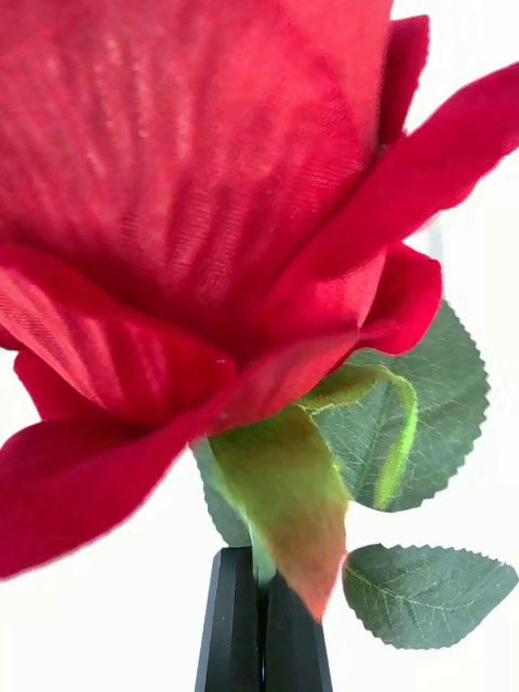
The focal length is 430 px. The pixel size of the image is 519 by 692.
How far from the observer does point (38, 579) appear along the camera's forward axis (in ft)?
0.83

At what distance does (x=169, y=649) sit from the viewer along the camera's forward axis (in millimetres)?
274

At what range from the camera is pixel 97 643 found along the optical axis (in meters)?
0.27

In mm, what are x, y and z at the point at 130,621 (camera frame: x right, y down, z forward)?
(-78, 173, 265)

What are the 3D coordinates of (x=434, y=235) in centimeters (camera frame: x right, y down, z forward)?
(8.3, -5.2, 19.5)

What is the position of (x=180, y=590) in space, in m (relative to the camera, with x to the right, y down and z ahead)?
(-0.045, 0.150, 0.259)

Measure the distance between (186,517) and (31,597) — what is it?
11.3 cm

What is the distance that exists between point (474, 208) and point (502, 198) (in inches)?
0.52

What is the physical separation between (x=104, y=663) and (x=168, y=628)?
0.167 ft

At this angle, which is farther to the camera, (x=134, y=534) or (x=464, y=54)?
(x=134, y=534)

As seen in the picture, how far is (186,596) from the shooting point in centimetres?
26.1

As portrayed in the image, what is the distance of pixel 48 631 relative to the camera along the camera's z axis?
264 millimetres

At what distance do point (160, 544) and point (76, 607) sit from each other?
0.240ft

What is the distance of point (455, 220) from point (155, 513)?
218 mm

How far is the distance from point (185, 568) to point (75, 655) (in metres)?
0.10

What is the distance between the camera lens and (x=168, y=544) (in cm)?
24.7

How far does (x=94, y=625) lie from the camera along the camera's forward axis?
0.27 meters

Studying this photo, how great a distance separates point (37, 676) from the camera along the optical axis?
27.6 centimetres

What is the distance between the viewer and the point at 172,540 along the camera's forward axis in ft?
0.81
